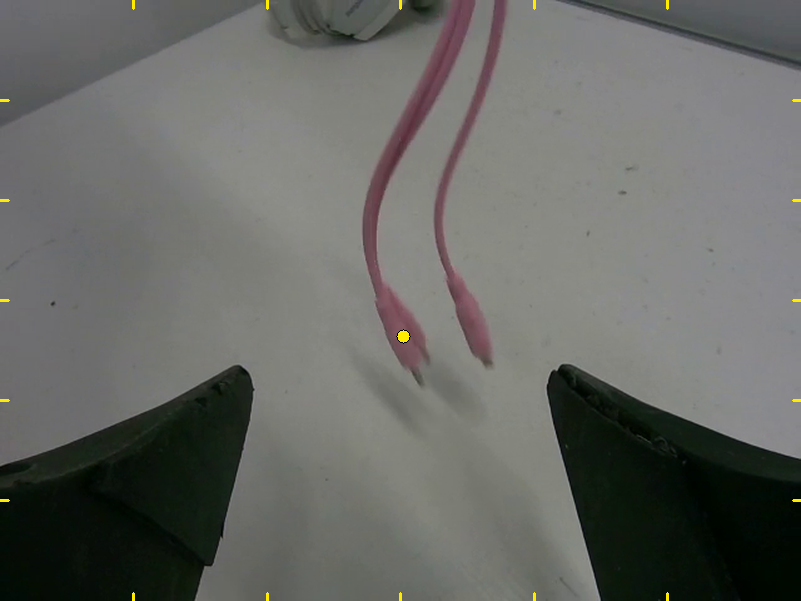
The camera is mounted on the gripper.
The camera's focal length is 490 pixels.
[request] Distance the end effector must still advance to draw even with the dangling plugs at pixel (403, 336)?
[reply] 3.9 in
